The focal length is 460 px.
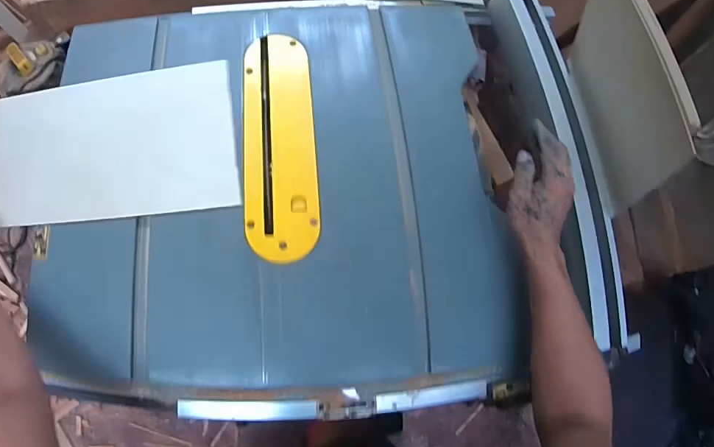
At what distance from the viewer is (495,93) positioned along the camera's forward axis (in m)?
1.18

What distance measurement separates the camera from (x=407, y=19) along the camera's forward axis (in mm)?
688

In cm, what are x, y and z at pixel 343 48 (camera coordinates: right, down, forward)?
(-1.5, -26.2, 65.0)

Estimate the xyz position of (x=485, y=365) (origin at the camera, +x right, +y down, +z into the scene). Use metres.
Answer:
(0.175, 0.191, 0.566)

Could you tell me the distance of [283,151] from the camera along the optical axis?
59.3cm

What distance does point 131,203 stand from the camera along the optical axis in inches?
21.26

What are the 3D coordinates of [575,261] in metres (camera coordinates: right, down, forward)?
(0.280, 0.058, 0.530)

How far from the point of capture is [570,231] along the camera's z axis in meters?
0.54

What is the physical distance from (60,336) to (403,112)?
56.8 cm

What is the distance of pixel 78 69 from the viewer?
0.58 meters

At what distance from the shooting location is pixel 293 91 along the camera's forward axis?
0.62m

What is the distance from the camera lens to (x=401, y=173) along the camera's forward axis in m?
0.61

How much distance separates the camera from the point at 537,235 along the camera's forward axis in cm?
48.1
